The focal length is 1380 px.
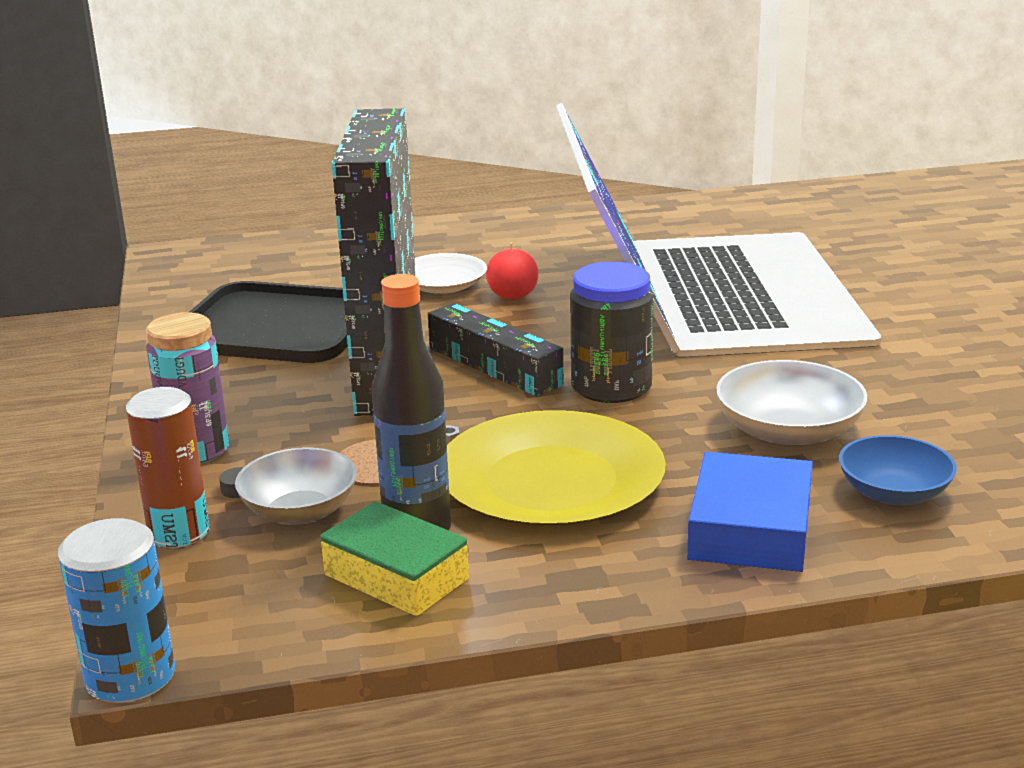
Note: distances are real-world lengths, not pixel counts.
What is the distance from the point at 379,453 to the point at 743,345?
0.508m

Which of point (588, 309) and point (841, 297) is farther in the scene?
point (841, 297)

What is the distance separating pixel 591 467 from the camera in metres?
1.291

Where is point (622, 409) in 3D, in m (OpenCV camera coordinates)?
(0.112, 0.026, 1.404)

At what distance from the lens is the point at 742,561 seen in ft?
3.748

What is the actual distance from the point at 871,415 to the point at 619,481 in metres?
0.289

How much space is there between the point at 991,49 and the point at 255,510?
3.478 metres

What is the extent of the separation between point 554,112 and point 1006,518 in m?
3.783

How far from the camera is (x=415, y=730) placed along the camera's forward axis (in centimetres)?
225.7

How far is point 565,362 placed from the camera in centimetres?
150.7

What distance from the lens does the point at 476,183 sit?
4.826 metres

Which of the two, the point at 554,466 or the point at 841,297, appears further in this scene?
the point at 841,297

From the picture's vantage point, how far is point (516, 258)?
164.1 cm

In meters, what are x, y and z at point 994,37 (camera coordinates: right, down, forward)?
(1.413, -1.015, 4.052)

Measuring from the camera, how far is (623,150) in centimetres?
475.6

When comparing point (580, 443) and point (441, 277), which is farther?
point (441, 277)

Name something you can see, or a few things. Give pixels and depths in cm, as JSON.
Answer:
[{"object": "can", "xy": [117, 609], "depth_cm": 97.0}]

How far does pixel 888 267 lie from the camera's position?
1.729 m
